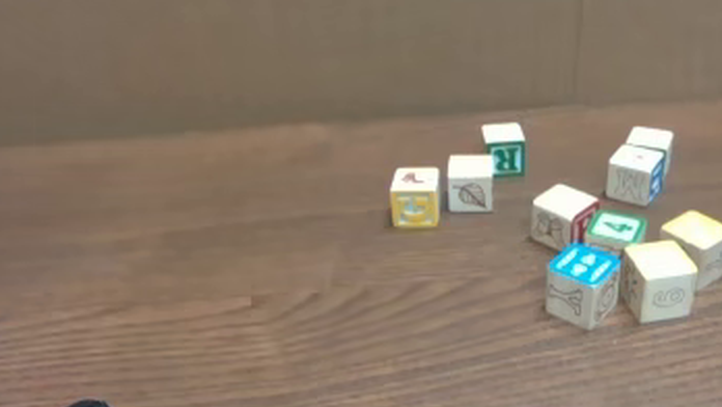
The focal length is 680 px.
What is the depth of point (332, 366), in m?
0.35
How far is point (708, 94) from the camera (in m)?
0.64
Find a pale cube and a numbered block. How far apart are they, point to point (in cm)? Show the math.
Pale cube: pixel (696, 231), depth ~ 38.6 cm
Numbered block: pixel (586, 266), depth ~ 35.9 cm
Difference across the image ~ 7.1 cm
Depth difference = 38.6 - 35.9 = 2.7 cm
Total distance = sqrt(difference across the image**2 + depth difference**2) = sqrt(7.1**2 + 2.7**2) = 7.6 cm
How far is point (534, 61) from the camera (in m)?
0.62
